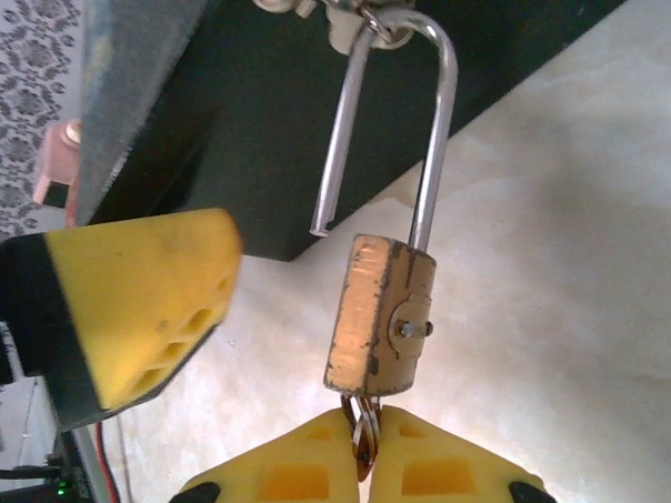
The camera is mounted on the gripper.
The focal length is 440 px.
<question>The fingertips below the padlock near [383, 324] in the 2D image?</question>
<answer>yes</answer>
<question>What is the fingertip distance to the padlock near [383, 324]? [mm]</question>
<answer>32 mm</answer>
